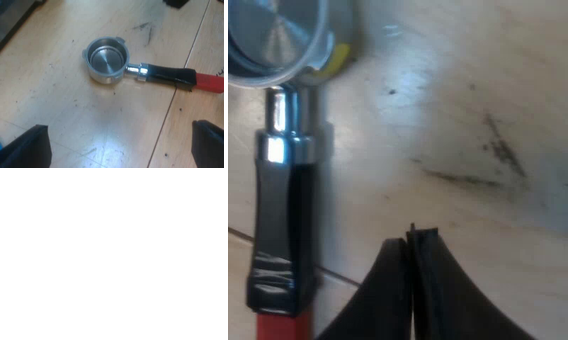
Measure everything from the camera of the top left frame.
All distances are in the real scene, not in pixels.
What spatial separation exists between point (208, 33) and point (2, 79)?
0.343 meters

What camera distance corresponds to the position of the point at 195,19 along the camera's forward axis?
15.33 inches

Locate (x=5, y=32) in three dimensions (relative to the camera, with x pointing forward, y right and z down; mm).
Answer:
(292, -149, -78)

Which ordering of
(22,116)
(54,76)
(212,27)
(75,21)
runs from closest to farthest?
(22,116) → (54,76) → (75,21) → (212,27)

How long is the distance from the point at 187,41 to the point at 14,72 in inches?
10.98

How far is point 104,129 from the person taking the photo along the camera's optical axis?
0.938ft

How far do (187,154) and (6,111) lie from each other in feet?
0.802

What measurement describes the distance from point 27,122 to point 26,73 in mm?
71

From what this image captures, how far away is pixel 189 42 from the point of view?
36.6cm

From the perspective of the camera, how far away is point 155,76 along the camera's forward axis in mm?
304

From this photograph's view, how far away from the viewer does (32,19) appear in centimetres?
33.6

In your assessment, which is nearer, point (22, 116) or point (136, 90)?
point (22, 116)

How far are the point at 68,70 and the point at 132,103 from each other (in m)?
0.104

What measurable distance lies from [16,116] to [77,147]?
8.8 centimetres

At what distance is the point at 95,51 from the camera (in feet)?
0.975

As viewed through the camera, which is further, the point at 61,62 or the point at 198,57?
the point at 198,57

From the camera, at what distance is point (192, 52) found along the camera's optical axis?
358mm

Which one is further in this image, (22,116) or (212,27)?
(212,27)

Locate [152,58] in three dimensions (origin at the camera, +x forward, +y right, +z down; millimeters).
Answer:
(342, 60, -50)

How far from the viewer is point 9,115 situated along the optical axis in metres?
0.274

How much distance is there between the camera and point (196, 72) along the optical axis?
0.343m

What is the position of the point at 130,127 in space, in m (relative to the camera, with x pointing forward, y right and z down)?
(0.292, 0.021, 0.053)

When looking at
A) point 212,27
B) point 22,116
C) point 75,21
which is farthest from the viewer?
point 212,27
